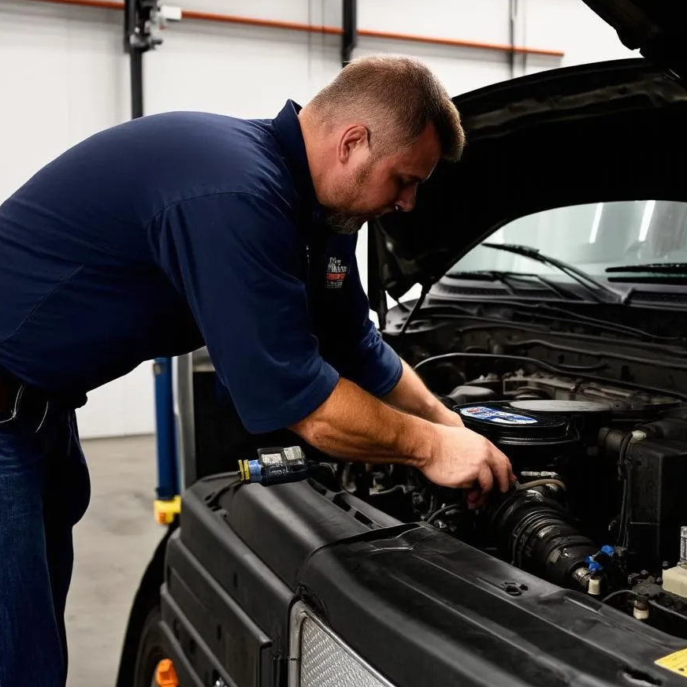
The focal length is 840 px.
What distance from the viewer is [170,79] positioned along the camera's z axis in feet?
20.3

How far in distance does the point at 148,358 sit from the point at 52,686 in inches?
25.5

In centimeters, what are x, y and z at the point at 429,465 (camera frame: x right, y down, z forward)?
(15, 21, 144)

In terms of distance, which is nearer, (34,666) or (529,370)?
(34,666)

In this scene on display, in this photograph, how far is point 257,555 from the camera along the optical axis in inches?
64.3

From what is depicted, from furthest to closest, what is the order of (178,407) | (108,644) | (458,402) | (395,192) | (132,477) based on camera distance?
(132,477) > (108,644) > (178,407) > (458,402) > (395,192)

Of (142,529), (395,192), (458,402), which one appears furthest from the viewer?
(142,529)

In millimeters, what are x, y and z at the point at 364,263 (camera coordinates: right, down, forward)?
(175, -673, 7048)

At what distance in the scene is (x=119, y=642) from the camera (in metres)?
3.07

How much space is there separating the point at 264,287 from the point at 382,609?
50cm

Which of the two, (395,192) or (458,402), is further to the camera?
(458,402)

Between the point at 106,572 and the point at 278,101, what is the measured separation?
416 centimetres

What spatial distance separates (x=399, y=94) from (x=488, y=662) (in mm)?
897

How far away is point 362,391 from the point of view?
1.38 meters

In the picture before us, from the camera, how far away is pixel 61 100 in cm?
595

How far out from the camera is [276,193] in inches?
52.9

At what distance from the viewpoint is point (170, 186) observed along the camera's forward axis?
52.7 inches

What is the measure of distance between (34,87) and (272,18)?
1907 millimetres

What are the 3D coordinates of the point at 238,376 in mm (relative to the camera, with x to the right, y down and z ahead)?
(-161, 50, 1288)

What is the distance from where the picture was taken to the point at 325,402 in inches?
52.6

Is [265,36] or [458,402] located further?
[265,36]

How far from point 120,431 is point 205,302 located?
522 cm

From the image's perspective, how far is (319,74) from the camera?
676 cm
